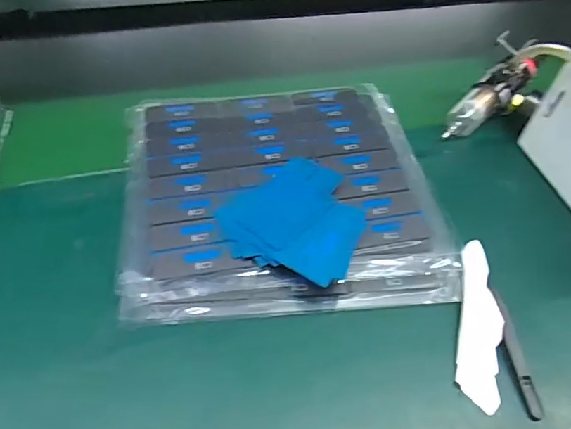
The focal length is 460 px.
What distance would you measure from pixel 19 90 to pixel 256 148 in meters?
0.424

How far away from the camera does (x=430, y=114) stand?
585 mm

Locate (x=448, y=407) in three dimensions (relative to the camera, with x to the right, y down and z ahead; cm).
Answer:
(10.9, 12.8, 30.7)

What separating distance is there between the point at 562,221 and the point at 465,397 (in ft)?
0.694

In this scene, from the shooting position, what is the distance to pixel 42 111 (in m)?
0.675

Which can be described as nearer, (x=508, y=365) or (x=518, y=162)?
(x=508, y=365)

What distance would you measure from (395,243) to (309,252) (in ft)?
0.246

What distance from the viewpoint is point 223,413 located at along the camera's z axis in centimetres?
30.1

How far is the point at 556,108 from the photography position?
436 millimetres

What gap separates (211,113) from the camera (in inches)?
18.26

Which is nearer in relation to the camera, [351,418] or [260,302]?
[351,418]

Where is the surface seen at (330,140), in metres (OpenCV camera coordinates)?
(0.043, -0.071, 0.441)

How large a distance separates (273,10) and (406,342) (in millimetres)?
566

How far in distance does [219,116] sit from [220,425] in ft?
0.935

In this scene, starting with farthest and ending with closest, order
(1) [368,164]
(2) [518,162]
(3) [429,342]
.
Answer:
1. (2) [518,162]
2. (1) [368,164]
3. (3) [429,342]

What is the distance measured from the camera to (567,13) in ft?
2.085

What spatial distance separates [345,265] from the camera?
0.346m

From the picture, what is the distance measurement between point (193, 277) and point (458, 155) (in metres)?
0.327

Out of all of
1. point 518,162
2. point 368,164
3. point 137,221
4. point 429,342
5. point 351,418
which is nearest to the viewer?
point 351,418

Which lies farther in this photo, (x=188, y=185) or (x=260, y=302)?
(x=188, y=185)

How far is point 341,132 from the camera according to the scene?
45.0 centimetres

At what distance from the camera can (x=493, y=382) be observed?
1.046ft

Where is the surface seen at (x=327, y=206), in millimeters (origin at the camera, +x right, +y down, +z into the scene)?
(34, -7, 376)
